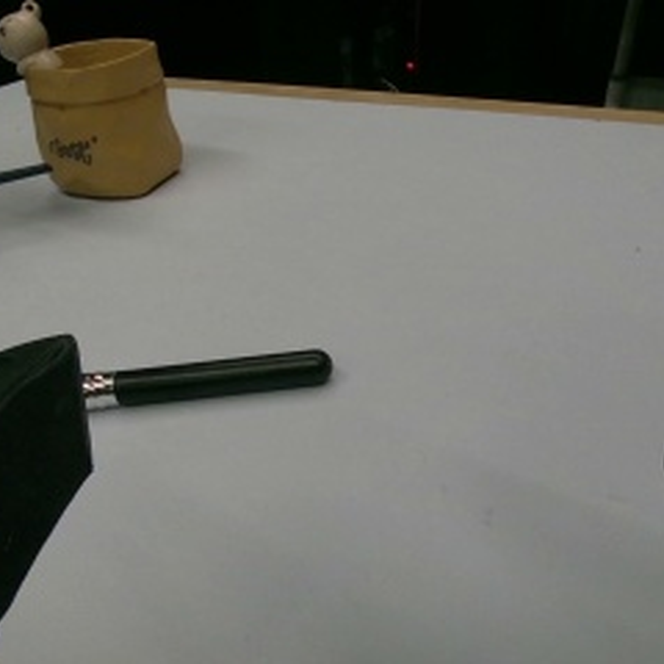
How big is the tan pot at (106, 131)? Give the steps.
Real size ~ 7.7 cm
Edges: (38, 133), (168, 107)
Size in pixels = sqrt((168 - 38)**2 + (133 - 107)**2) = 133 px
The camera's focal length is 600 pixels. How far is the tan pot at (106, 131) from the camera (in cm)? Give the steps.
Depth = focal length * real size / size in pixels = 600 * 7.7 / 133 = 34.7 cm
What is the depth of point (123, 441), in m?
0.197
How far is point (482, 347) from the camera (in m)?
0.217
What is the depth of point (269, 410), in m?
0.202
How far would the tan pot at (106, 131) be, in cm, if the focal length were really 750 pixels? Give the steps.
Depth = focal length * real size / size in pixels = 750 * 7.7 / 133 = 43.4 cm
